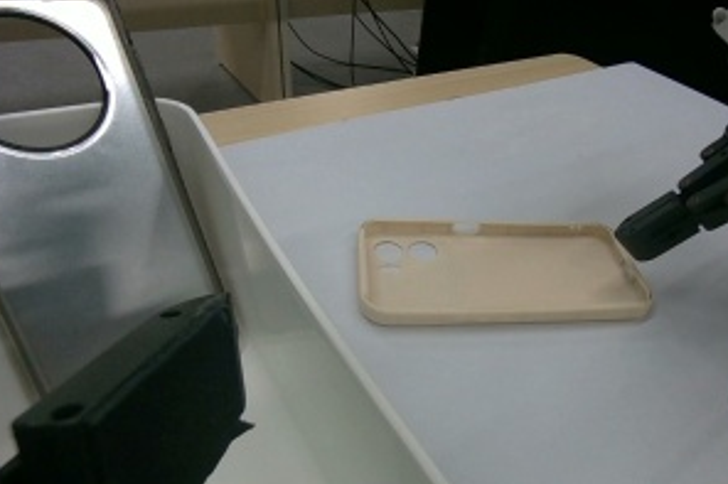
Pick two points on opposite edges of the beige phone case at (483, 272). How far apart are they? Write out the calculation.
True size: about 17.2 cm
Opposite edges: (360, 272), (638, 272)
Apparent size = 638 - 360 = 278 px
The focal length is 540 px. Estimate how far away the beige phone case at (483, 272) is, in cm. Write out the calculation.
Distance from the camera = focal length * true size / apparent size = 540 * 17.2 / 278 = 33.4 cm
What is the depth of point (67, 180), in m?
0.210
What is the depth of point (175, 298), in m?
0.233
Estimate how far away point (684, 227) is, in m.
0.290
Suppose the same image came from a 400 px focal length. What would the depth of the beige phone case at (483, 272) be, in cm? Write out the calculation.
Distance from the camera = focal length * true size / apparent size = 400 * 17.2 / 278 = 24.7 cm
